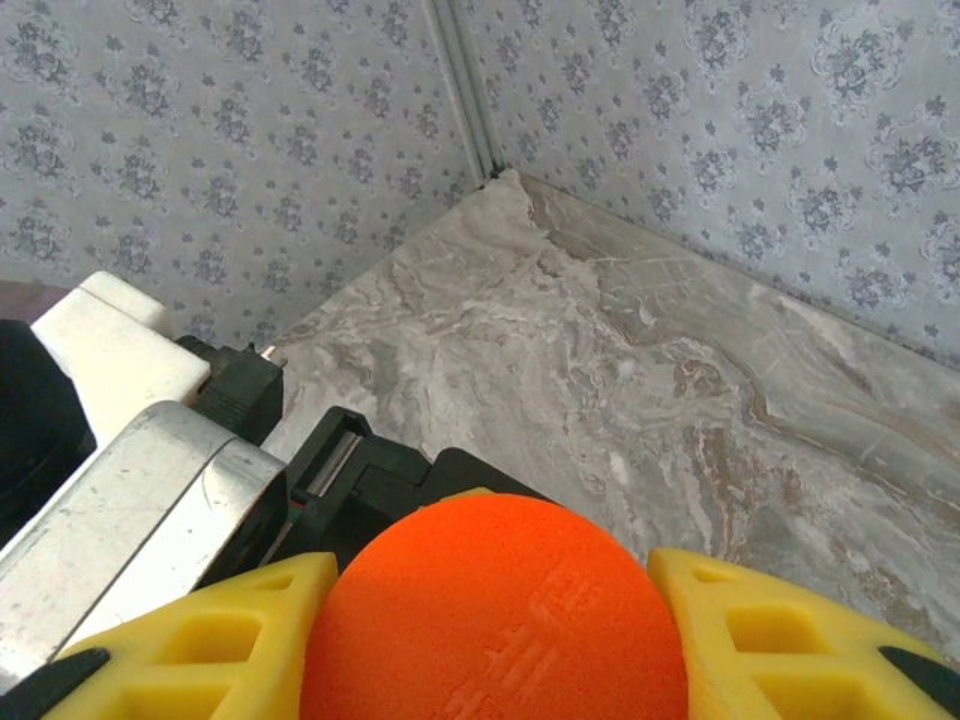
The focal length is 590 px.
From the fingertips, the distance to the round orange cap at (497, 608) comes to 2.0 cm.
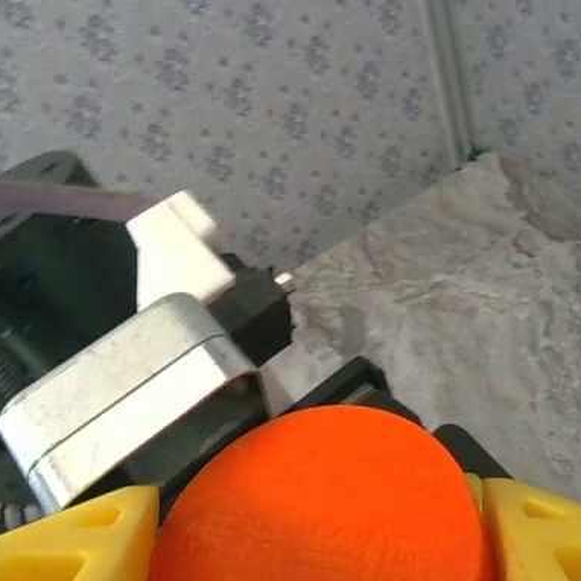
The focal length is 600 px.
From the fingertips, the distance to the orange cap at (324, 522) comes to 1.4 cm.
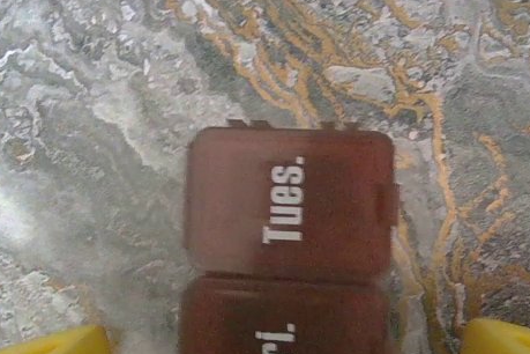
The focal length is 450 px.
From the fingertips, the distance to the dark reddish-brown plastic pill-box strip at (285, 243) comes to 2.3 cm.
